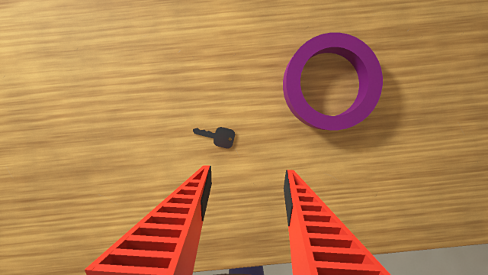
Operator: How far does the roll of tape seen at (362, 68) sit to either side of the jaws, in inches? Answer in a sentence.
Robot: The arm's lateral step to align the jaws with the roll of tape seen at (362, 68) is 4.9 inches right.
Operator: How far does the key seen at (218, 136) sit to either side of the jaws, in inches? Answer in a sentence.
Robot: The arm's lateral step to align the jaws with the key seen at (218, 136) is 1.6 inches left.
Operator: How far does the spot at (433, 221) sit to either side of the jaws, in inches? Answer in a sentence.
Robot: The arm's lateral step to align the jaws with the spot at (433, 221) is 8.9 inches right.
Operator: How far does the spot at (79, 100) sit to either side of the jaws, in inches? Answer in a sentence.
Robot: The arm's lateral step to align the jaws with the spot at (79, 100) is 8.1 inches left.
